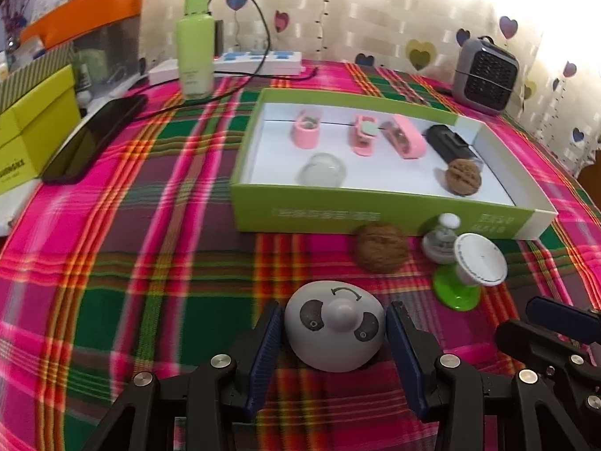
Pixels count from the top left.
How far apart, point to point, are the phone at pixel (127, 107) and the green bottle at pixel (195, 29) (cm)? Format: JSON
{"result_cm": 12.2}

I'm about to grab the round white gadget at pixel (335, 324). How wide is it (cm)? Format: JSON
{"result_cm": 4.2}

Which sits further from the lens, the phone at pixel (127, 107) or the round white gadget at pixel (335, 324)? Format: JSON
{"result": "phone"}

